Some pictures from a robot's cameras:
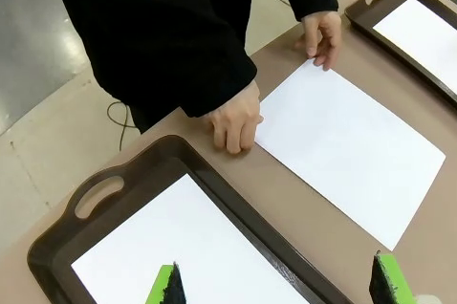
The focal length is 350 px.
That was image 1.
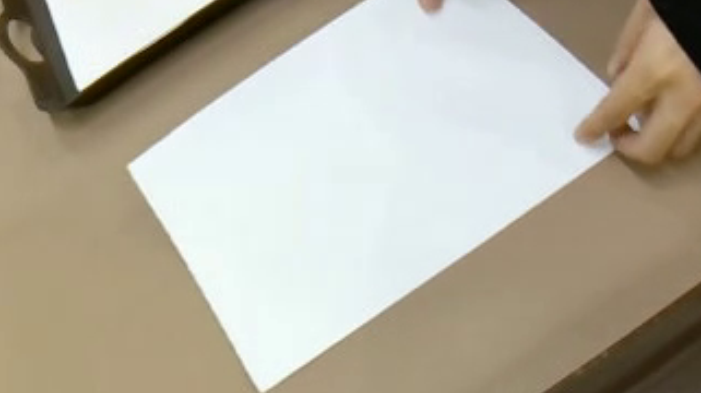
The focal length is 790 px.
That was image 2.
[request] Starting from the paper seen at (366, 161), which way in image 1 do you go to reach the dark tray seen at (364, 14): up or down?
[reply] Up
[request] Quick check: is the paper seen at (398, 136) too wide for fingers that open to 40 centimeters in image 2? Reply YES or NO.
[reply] NO
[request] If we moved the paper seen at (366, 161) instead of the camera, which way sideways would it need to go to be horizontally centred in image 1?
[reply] Left
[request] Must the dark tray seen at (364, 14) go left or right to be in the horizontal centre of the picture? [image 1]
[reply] Left
